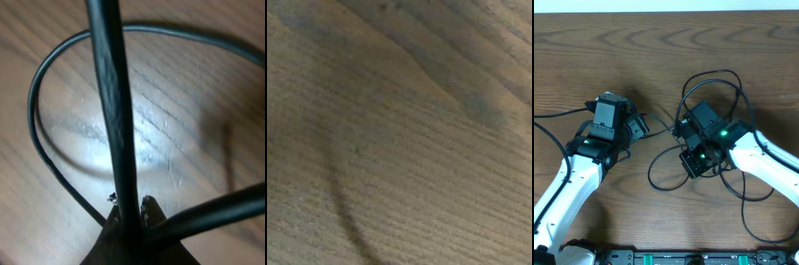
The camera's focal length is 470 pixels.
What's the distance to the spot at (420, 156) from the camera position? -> I'd say 20 centimetres.
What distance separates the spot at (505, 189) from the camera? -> 21 centimetres from the camera.
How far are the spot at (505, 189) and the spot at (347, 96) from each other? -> Roughly 8 centimetres.
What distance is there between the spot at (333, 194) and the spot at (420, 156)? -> Somewhere around 4 centimetres.
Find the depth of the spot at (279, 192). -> I'd estimate 18 centimetres.
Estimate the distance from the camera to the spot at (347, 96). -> The camera is 19 centimetres from the spot at (347, 96).
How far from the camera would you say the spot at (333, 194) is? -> Roughly 18 centimetres.
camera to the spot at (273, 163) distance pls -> Depth: 18 centimetres.
